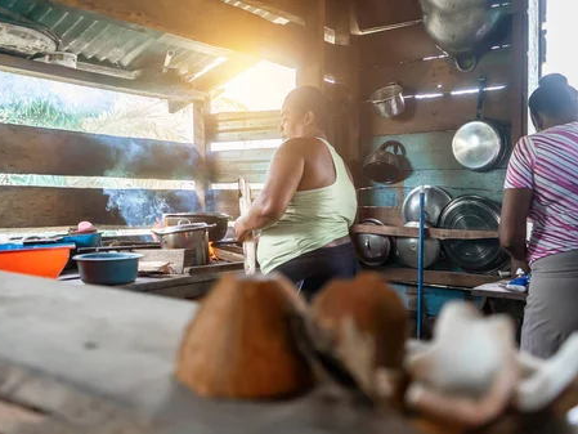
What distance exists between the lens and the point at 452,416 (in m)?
0.46

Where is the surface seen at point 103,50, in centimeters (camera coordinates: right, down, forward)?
(-171, -153, 495)

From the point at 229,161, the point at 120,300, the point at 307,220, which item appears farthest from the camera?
the point at 229,161

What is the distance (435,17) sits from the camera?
177 inches

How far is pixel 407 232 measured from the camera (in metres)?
4.71

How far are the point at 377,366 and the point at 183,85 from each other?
5490 mm

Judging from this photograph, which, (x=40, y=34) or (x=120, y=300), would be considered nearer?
(x=120, y=300)

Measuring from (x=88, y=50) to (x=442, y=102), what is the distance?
323 centimetres

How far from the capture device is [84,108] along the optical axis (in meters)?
9.20

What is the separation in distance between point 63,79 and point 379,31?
2.98 metres

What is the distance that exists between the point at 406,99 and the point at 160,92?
2472mm

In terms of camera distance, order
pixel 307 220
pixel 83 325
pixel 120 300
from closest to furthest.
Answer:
1. pixel 83 325
2. pixel 120 300
3. pixel 307 220

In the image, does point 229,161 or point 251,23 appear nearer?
point 251,23

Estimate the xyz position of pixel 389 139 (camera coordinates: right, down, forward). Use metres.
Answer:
(0.96, -0.74, 5.15)

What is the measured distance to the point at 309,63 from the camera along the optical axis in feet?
15.2

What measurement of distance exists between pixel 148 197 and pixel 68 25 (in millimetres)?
1665

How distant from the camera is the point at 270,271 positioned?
2755mm

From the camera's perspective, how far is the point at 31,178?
9411 mm

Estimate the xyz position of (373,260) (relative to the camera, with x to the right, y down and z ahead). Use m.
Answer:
(0.79, 0.41, 5.01)

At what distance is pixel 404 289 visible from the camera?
4901 mm

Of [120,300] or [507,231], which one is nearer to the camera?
[120,300]

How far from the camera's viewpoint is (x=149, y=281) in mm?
2956

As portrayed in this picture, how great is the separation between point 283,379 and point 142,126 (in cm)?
1090
